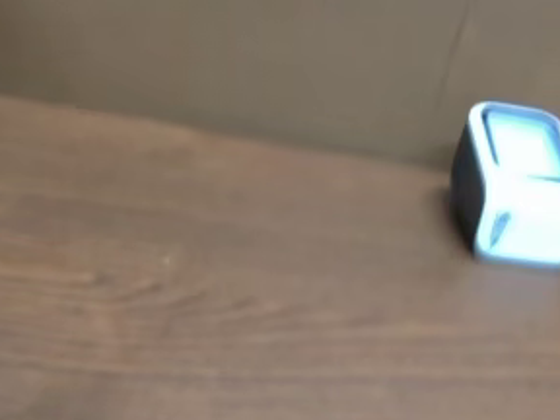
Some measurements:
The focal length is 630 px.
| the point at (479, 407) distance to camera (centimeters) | 34.5 |
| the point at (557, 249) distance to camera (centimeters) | 49.2 |
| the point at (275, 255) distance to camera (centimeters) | 44.3 |
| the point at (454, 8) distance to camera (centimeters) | 56.8 |
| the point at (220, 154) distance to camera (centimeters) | 57.2 |
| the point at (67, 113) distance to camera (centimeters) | 59.5 |
